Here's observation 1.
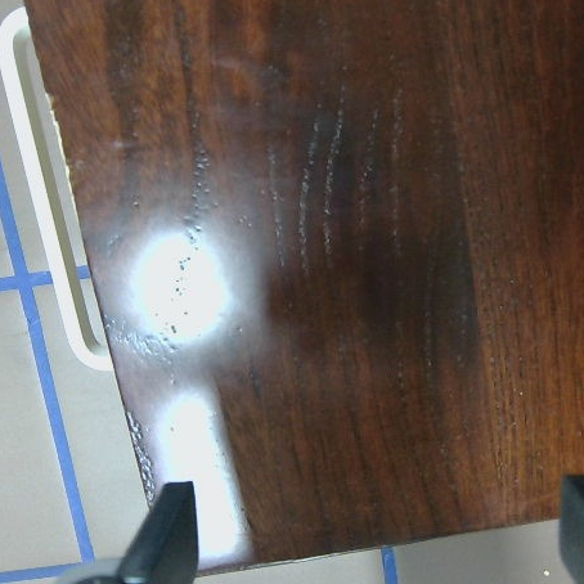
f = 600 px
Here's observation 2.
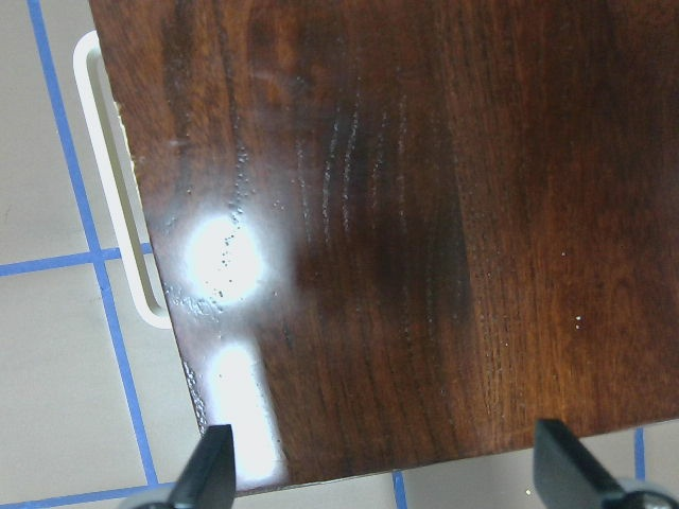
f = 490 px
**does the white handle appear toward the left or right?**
Left

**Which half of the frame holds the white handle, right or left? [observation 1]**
Left

